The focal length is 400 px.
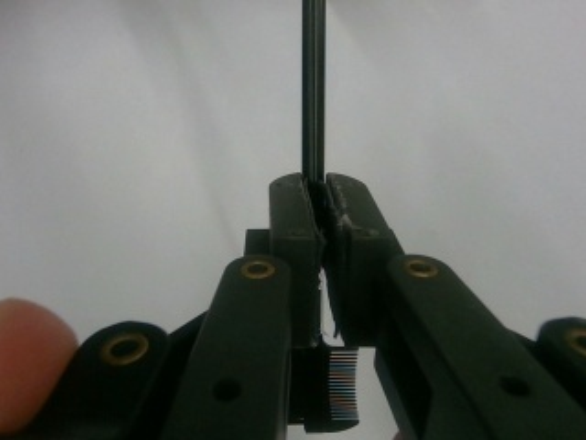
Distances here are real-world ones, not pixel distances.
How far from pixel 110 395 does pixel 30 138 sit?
19.8 centimetres

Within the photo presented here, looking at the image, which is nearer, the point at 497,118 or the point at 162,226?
the point at 162,226

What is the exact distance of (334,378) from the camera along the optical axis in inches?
3.67

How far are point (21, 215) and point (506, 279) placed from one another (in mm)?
232

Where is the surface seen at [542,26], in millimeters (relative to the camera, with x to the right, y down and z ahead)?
(156, -120, 249)

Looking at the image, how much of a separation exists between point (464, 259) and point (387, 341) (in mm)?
129

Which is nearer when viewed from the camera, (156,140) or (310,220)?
(310,220)

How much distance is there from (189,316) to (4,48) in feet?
0.628

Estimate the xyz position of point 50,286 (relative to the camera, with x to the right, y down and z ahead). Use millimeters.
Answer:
(-109, 30, 175)

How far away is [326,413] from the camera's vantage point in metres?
0.094

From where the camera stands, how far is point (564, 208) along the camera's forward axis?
202mm

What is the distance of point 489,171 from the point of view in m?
0.208

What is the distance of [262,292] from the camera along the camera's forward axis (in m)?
0.070

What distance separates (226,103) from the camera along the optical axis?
0.707ft

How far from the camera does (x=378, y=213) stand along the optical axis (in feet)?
0.305

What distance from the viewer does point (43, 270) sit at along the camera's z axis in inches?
7.00

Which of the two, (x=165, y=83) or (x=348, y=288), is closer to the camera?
(x=348, y=288)
